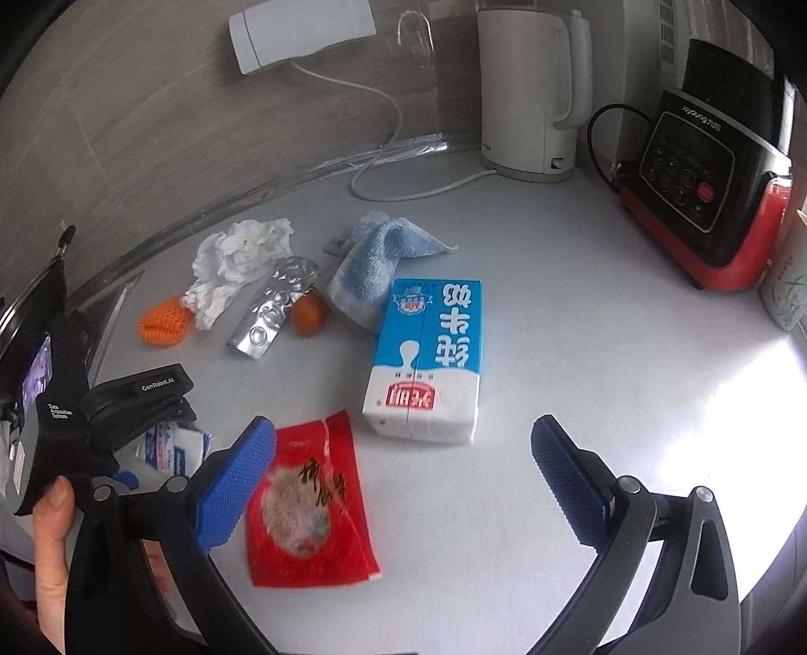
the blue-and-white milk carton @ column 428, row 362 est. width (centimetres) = 6.3
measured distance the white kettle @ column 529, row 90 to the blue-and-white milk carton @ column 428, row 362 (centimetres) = 34.8
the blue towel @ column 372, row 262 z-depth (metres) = 0.213
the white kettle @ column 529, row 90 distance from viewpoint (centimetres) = 26.5
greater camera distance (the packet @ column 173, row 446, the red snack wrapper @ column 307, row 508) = packet
